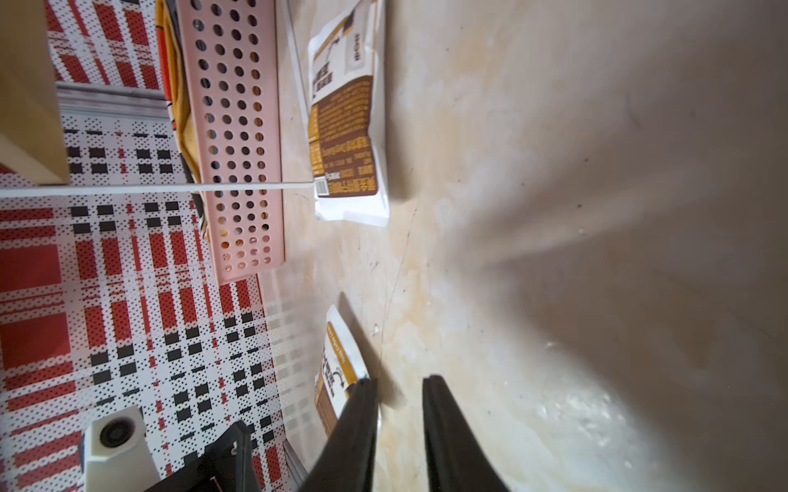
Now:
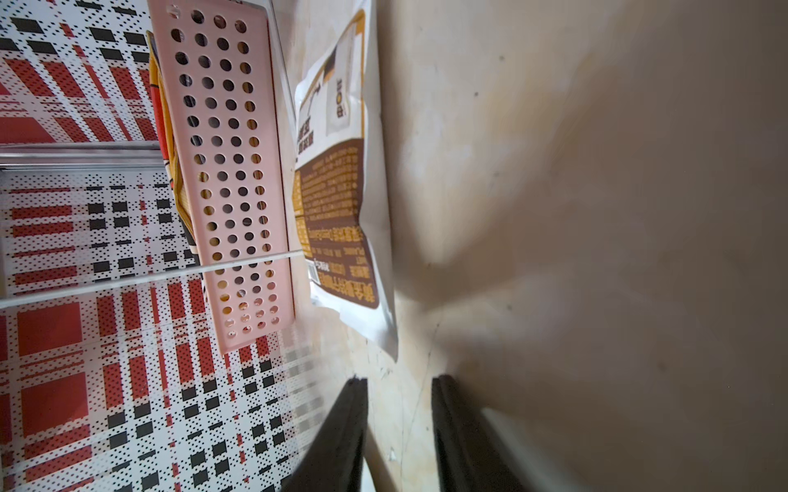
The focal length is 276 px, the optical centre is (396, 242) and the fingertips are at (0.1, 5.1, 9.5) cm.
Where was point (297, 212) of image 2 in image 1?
[313, 138]
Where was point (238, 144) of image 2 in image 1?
[241, 74]
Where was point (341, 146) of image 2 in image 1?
[357, 80]
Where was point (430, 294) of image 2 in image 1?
[410, 190]
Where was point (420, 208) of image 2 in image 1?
[407, 130]
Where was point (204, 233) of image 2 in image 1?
[206, 156]
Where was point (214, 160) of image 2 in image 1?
[218, 86]
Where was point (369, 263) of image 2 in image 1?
[373, 162]
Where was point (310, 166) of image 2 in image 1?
[328, 98]
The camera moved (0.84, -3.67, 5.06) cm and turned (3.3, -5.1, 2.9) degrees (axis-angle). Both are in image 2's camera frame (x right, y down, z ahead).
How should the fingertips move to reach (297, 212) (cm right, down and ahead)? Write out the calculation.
Match in image 1: (313, 138)
Lens distortion: small, but non-square pixels can throw off triangulation
Depth by eye ≈ 14.1 cm
Right of the camera = (x − centre x) × depth / focal length = (297 − 396) × 14.1 / 276 = -5.1 cm
Down from the camera = (y − centre y) × depth / focal length = (212 − 242) × 14.1 / 276 = -1.5 cm
Offset = (right, down, depth) − fingertips = (-5.1, -1.5, 14.1) − (0.1, 5.1, 9.5) = (-5.2, -6.6, 4.6) cm
Between the fingers? no
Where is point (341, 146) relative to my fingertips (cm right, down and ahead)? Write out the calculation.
Match in image 1: (357, 80)
Lens distortion: small, but non-square pixels can throw off triangulation
Depth by eye ≈ 9.9 cm
Right of the camera ≈ -2.0 cm
Down from the camera ≈ -3.2 cm
Offset = (right, down, depth) − fingertips = (-2.0, -3.2, 9.9) − (0.1, 5.1, 9.5) = (-2.1, -8.3, 0.4) cm
Between the fingers? no
